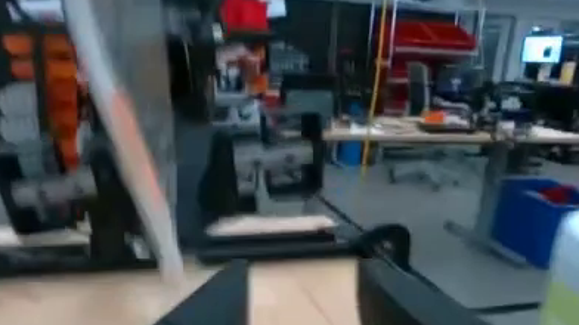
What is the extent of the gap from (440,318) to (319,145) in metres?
0.219

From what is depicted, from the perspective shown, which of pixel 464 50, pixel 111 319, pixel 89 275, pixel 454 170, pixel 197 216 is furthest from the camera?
pixel 464 50

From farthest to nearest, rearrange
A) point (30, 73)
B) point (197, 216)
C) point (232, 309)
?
point (30, 73)
point (197, 216)
point (232, 309)

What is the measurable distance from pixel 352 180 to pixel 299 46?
154.9 cm

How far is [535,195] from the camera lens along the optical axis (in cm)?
284.1

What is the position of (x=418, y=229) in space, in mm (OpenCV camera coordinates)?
(882, 467, 3327)

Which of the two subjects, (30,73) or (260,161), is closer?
(260,161)

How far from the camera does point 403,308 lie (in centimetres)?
7.9

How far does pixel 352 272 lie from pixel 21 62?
2410mm

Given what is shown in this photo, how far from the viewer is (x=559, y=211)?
2688mm

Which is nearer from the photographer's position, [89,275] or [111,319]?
[111,319]

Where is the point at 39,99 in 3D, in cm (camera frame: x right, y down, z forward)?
(-130.8, -32.8, 241.5)

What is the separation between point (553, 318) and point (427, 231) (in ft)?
10.395

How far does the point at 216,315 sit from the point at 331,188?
411.0 centimetres

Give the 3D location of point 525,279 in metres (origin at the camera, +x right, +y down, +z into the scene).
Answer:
(1.278, 0.643, 2.640)

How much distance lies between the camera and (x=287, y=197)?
299mm

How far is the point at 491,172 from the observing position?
300.7 centimetres

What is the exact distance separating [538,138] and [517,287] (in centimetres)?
82.8

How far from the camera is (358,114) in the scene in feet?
9.354

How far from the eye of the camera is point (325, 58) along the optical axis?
508.2 centimetres

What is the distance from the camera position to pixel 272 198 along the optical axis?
0.296 metres

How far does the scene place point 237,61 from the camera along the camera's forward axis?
7.276 feet

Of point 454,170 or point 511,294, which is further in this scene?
point 454,170
